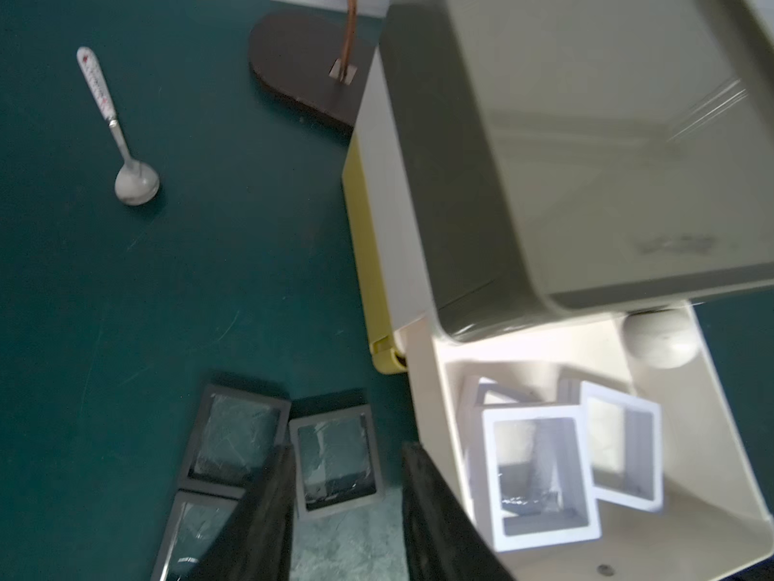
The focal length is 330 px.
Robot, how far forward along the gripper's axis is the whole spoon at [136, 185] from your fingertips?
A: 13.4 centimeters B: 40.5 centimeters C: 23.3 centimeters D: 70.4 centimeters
C
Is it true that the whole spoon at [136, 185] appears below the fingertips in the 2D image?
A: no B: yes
A
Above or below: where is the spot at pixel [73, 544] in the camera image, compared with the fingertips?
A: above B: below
B
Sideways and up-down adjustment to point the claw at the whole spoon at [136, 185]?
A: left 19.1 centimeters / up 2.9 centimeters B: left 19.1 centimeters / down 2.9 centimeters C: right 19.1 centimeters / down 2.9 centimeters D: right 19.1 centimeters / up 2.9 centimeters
A
